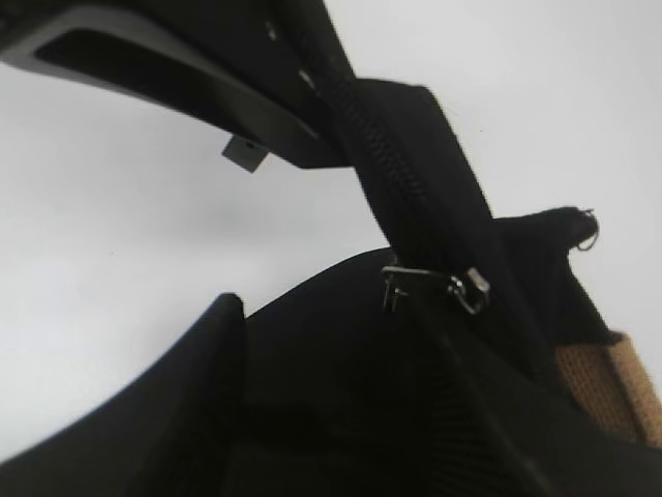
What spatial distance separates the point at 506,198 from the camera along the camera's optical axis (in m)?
0.325

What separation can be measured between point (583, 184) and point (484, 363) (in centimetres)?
29.7

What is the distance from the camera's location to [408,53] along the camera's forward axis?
333 mm

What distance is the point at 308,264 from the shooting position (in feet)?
0.927

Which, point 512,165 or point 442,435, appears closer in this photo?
point 442,435

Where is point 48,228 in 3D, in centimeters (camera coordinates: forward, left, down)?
(25.5, 14.2, -0.1)

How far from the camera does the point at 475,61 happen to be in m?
0.344

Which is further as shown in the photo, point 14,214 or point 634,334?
point 634,334

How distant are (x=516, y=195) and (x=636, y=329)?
113mm

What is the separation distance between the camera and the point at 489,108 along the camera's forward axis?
0.338 meters

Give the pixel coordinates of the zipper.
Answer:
[434, 285]

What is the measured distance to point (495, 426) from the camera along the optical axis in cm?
6.9

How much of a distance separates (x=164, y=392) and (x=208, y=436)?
14 millimetres

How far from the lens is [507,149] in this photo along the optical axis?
334 mm

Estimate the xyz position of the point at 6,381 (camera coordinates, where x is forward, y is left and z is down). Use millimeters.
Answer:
(235, 150, 70)

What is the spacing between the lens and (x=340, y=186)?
298 millimetres

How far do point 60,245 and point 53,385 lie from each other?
0.067 meters

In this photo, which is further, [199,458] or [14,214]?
[14,214]
